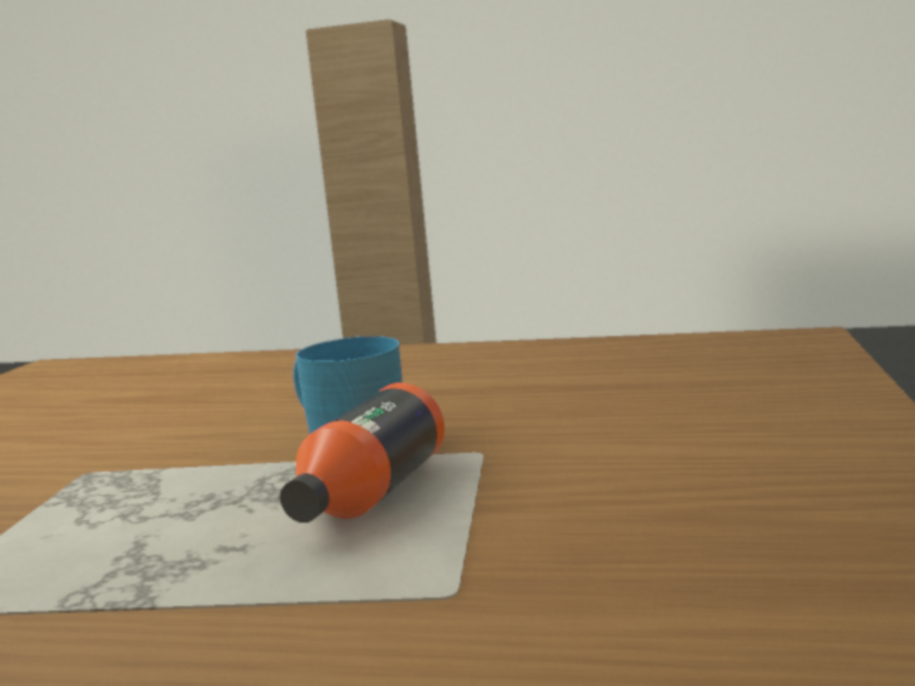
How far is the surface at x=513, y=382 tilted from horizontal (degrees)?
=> 0°
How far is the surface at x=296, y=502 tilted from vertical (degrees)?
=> 0°
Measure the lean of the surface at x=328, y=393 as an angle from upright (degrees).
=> 1°
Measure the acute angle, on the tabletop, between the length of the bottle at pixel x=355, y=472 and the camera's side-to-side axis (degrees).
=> 68°
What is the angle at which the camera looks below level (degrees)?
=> 13°
